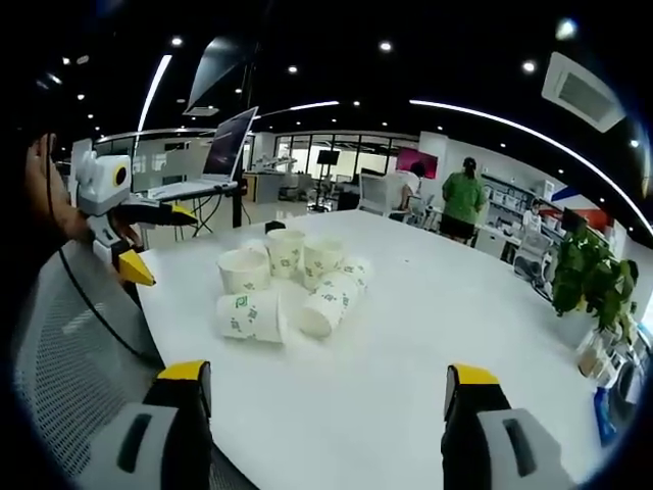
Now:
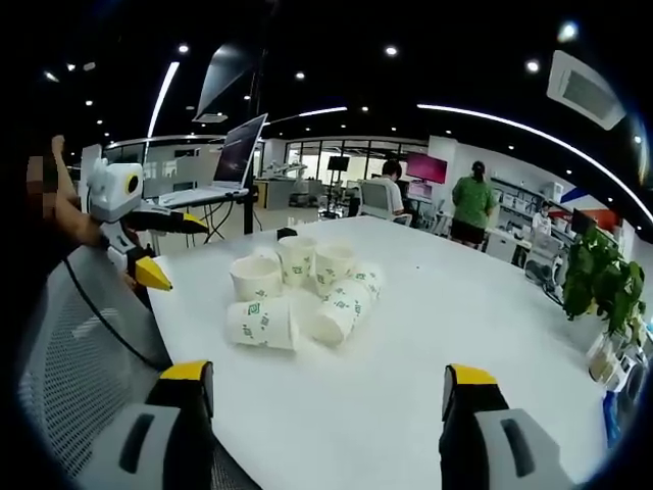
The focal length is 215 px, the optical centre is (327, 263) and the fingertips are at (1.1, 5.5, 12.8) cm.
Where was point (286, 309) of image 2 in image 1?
[274, 302]
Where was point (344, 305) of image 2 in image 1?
[332, 298]
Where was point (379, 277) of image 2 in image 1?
[367, 270]
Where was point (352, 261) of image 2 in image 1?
[340, 254]
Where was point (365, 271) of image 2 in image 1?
[353, 264]
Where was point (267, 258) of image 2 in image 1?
[256, 251]
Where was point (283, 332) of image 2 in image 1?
[271, 325]
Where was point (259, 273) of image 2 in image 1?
[247, 265]
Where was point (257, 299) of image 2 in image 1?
[245, 292]
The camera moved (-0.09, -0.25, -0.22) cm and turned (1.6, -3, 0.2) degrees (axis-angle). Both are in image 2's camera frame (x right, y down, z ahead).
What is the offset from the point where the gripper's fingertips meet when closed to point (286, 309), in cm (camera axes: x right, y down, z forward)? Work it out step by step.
Same point in image 1: (274, 302)
Lens distortion: small
Corrected for the turn = (274, 302) rotated by (-1.6, 3, -0.2) degrees = (286, 308)
Disparity in y = 308 - 309 = -1 px, too small to triangulate
Depth by eye ≈ 24.2 cm
Right of the camera ≈ -4.8 cm
Down from the camera ≈ 5.4 cm
Offset = (right, down, depth) - fingertips = (-4.8, 5.4, 24.2) - (1.1, 5.5, 12.8) = (-5.9, -0.1, 11.4) cm
Is that point where the fingertips would close? no
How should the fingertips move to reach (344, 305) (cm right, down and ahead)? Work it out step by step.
Same point in image 1: (332, 298)
Lens distortion: small
Corrected for the turn = (332, 298) rotated by (-1.6, 3, -0.2) degrees = (343, 304)
Disparity in x = 343 - 344 = -1 px, too small to triangulate
Depth by eye ≈ 28.0 cm
Right of the camera ≈ 2.2 cm
Down from the camera ≈ 5.7 cm
Offset = (right, down, depth) - fingertips = (2.2, 5.7, 28.0) - (1.1, 5.5, 12.8) = (1.1, 0.2, 15.2) cm
Is that point where the fingertips would close? no
